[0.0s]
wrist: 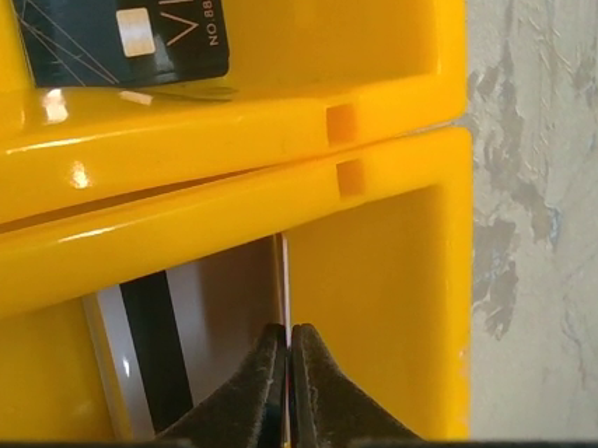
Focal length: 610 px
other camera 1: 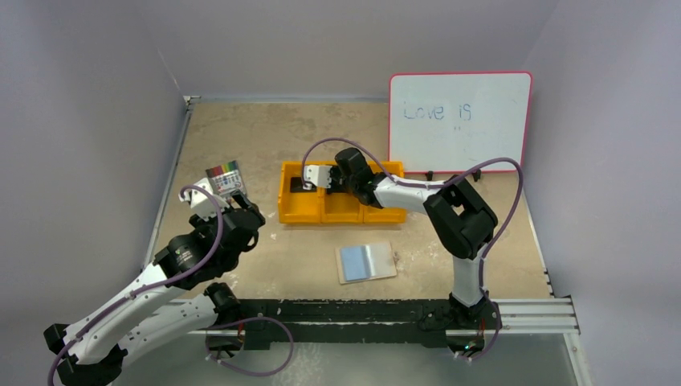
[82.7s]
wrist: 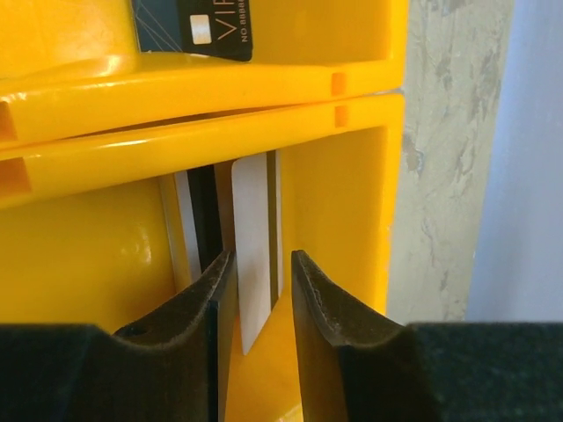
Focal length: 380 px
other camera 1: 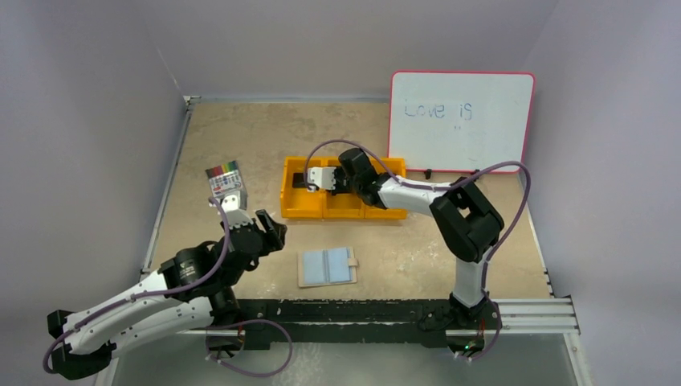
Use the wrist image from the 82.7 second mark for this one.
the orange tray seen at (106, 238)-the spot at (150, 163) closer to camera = The spot at (150, 163).
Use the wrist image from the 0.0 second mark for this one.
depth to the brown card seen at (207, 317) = 17 centimeters.
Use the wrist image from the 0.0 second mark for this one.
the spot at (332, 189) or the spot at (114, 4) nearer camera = The spot at (332, 189).
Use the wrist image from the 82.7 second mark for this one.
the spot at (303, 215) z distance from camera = 18 centimeters.
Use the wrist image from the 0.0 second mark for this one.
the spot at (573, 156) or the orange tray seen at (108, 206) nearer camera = The orange tray seen at (108, 206).
